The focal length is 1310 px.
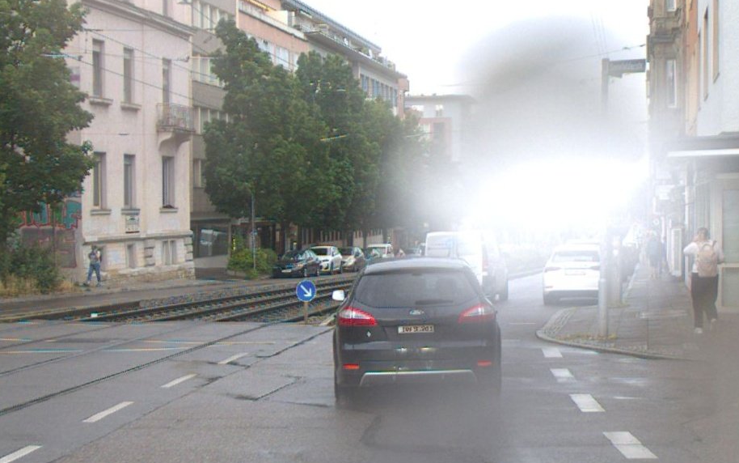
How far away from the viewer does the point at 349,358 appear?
42.7 ft

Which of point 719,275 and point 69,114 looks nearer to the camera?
point 719,275

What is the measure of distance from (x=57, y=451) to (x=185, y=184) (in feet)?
170

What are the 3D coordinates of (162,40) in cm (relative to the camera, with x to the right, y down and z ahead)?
(-934, -823, 5941)

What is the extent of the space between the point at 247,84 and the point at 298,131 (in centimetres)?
695

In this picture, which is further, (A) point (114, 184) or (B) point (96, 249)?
(A) point (114, 184)

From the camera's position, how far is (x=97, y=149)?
52748 mm

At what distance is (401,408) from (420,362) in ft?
1.96

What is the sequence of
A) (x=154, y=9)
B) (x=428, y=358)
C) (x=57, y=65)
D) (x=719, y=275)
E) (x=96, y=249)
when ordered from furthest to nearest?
(x=154, y=9), (x=96, y=249), (x=57, y=65), (x=719, y=275), (x=428, y=358)

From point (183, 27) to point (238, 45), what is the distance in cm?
1058

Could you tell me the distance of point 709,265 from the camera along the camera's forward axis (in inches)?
795

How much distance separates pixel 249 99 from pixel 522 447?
59.5m

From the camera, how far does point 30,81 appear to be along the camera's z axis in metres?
42.2

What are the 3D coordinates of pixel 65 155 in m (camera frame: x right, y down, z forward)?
(-10.32, -2.45, 44.70)

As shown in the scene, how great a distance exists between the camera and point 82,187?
44390mm

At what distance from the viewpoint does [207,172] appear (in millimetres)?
71739

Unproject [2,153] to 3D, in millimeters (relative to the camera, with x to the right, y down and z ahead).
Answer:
(-12045, -2441, 43325)

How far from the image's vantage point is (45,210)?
170 feet

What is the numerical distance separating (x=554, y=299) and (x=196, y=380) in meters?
17.9

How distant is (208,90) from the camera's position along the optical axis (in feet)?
249

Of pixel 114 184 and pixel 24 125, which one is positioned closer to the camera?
pixel 24 125

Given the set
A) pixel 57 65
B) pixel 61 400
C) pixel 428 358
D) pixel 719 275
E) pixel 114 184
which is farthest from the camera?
pixel 114 184

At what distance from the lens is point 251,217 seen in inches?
2798
